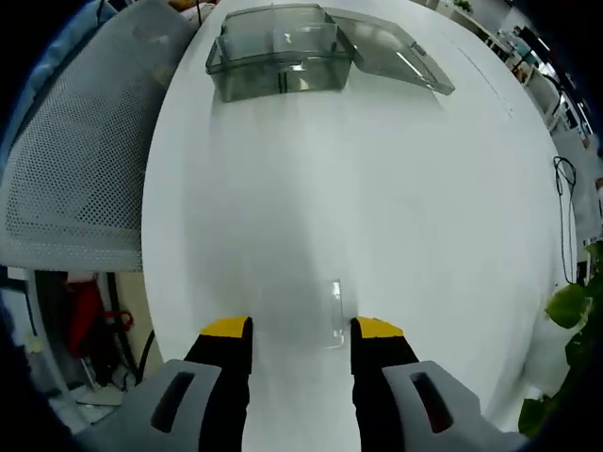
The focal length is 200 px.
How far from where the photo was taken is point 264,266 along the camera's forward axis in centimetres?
12.5

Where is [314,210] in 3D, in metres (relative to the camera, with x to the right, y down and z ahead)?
(0.008, -0.013, 0.131)

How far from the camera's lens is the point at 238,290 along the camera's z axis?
0.402ft

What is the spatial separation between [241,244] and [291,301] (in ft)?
0.163

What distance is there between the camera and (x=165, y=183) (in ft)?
0.439

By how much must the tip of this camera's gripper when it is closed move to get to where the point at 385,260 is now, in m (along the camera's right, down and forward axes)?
(0.053, -0.041, 0.001)

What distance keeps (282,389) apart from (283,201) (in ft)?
0.448

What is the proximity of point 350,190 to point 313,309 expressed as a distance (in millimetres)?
84

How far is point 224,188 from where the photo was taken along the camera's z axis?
13.3 centimetres

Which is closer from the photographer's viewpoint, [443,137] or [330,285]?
[330,285]

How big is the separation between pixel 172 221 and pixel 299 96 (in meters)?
0.148

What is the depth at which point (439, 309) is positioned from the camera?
0.120m

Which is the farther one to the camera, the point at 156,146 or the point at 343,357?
the point at 156,146

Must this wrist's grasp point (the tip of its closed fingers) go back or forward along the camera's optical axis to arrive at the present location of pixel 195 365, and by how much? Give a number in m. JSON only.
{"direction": "back", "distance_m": 0.071}

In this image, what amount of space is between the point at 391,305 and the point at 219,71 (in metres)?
0.209

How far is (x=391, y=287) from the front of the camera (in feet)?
0.404

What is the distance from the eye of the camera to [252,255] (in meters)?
0.126

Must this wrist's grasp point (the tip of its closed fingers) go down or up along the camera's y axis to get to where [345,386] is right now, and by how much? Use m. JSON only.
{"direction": "down", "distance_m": 0.054}

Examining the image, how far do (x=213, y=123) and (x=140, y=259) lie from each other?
0.134 metres

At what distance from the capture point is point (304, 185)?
0.134 meters

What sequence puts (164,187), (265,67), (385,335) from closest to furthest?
(385,335) → (265,67) → (164,187)

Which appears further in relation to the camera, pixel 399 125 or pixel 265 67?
pixel 399 125

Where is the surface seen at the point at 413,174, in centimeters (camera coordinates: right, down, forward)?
(8.8, -4.4, 13.6)

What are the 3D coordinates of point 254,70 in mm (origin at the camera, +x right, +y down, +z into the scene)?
(-35, -119, 110)

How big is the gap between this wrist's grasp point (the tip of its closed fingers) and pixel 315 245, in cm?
5.2

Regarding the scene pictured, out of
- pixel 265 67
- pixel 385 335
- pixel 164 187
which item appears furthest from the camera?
pixel 164 187

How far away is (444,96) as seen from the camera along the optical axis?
0.156 meters
